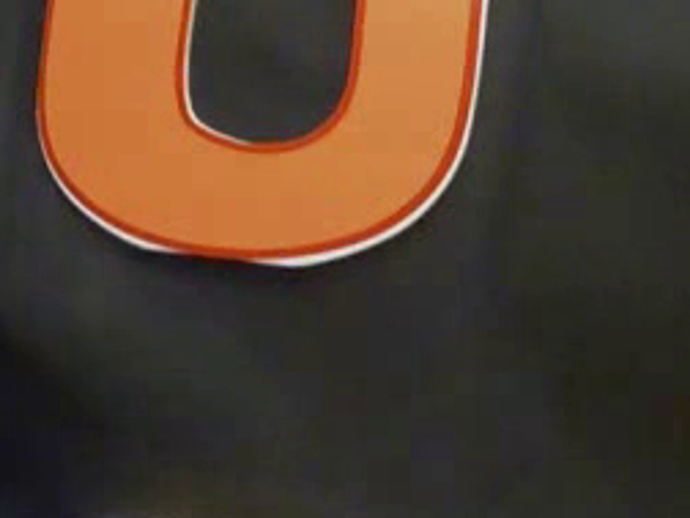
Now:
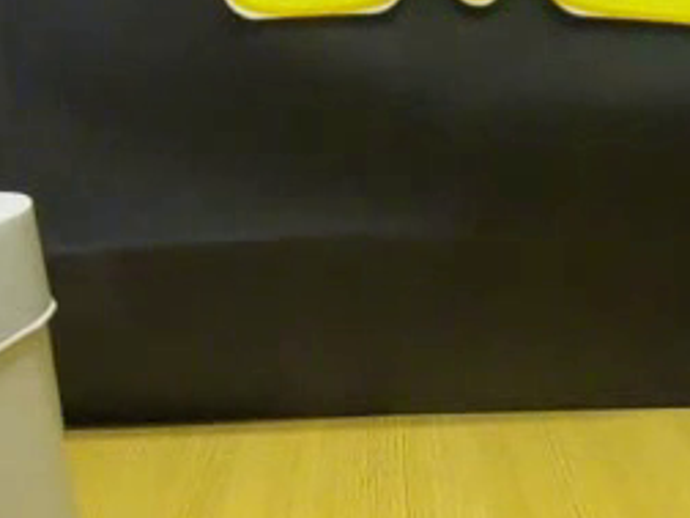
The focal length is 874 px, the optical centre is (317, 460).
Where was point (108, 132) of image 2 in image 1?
[595, 422]
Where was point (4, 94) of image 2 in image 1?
[475, 324]
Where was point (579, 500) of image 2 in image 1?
out of view
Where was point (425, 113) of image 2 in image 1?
out of view
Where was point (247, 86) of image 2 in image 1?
out of view
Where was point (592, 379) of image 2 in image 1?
out of view
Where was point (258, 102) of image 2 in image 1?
out of view
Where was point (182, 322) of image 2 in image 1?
out of view
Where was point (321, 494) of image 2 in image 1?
out of view
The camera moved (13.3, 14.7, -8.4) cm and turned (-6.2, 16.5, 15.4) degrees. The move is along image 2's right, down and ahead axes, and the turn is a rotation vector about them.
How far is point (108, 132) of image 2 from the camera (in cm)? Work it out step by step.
Same point in image 1: (595, 422)
Lens distortion: too large to triangulate
Depth ≈ 49.8 cm
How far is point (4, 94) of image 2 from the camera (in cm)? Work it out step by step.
Same point in image 1: (475, 324)
Lens distortion: too large to triangulate
Depth ≈ 48.1 cm
